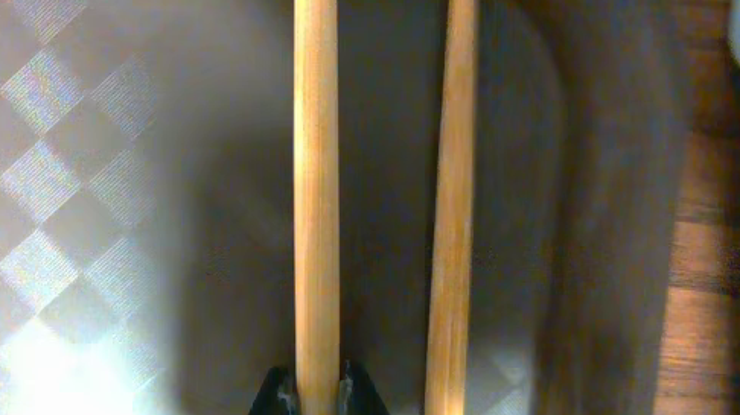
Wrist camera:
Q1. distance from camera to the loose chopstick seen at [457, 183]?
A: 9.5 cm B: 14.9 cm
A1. A

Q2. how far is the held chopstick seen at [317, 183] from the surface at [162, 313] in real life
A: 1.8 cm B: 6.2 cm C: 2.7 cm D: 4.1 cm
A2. D

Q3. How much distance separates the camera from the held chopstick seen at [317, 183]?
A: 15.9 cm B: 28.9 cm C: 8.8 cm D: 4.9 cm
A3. C

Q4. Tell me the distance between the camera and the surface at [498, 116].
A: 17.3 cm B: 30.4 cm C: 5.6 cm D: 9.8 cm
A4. D

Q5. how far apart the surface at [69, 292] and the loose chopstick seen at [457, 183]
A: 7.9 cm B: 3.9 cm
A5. A

